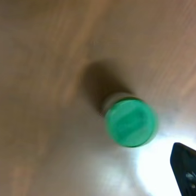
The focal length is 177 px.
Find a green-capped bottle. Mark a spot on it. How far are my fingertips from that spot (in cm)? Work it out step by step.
Where the fingertips would meet: pixel (76, 162), depth ≈ 9.5 cm
Green-capped bottle: pixel (131, 122), depth ≈ 23.7 cm
Forward = object depth − fingertip depth = 23.7 − 9.5 = 14.2 cm
Right of the fingertips ≈ 7.3 cm
Down from the fingertips ≈ -0.1 cm
Distance = √(forward² + right² + down²) = √(14.2² + 7.3² + (-0.1)²) = 16.0 cm
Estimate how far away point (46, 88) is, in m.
0.33
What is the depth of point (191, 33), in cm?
28.5
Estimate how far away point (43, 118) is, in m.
0.34
